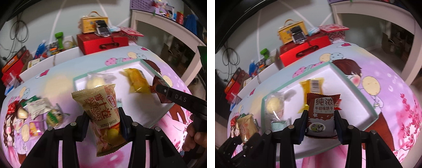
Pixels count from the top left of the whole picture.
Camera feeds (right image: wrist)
<question>Of point (362, 35) and the teal-rimmed white tray seen at (349, 84), which sits deeper in the scene?</question>
<answer>point (362, 35)</answer>
<question>Judging from the image, how far is the teal-rimmed white tray seen at (349, 84) from point (313, 45)?</question>
<answer>approximately 0.371 m</answer>
<question>From this vantage point, how far off is point (313, 45)?</question>
<answer>approximately 0.435 m</answer>
<question>Camera-wise, point (353, 57) or point (315, 156), which is closer?</question>
<answer>point (315, 156)</answer>
